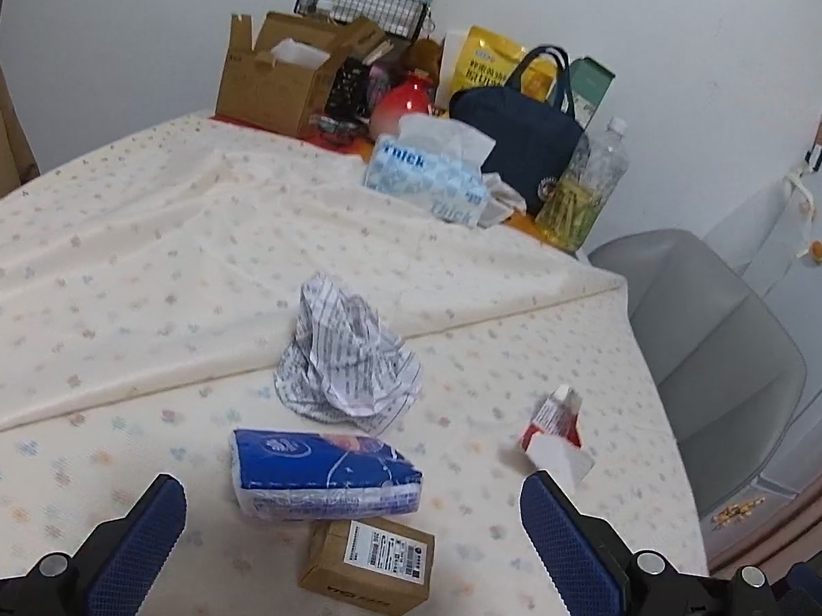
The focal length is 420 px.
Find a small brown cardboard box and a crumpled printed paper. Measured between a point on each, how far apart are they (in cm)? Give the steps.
Small brown cardboard box: pixel (365, 565), depth ≈ 14.1 cm
Crumpled printed paper: pixel (347, 360), depth ≈ 19.2 cm
Offset in the image plane ≈ 7.5 cm
Depth offset = 19.2 − 14.1 = 5.1 cm
Straight-line distance = √(offset in the image plane² + depth offset²) = √(7.5² + 5.1²) = 9.1 cm
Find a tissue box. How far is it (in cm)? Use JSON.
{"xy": [426, 184], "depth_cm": 42.5}
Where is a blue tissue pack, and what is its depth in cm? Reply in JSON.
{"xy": [326, 475], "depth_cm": 15.0}
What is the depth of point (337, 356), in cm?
19.3
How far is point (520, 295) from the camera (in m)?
0.371
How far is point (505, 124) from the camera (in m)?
0.553
